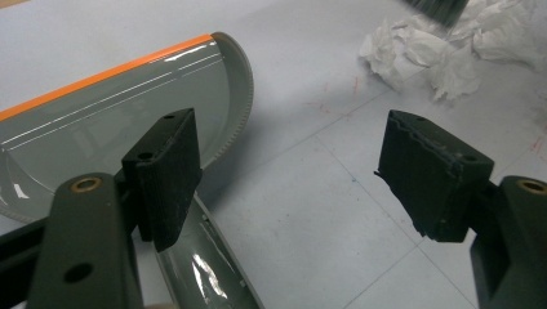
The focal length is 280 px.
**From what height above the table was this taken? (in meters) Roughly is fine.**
It's 0.16 meters up.

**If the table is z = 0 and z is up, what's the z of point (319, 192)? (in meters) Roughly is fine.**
Its height is 0.00 meters.

